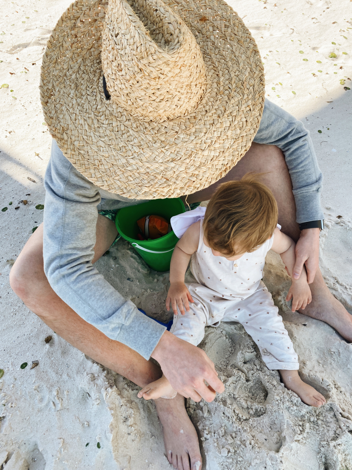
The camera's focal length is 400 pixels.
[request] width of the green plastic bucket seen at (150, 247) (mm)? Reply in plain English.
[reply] Edge to edge, the green plastic bucket seen at (150, 247) spans 172 mm.
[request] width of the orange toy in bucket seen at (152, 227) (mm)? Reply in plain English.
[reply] Edge to edge, the orange toy in bucket seen at (152, 227) spans 79 mm.
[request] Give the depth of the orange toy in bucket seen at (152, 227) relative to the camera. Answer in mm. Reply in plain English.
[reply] As far as I can tell, the orange toy in bucket seen at (152, 227) is 1011 mm from the camera.
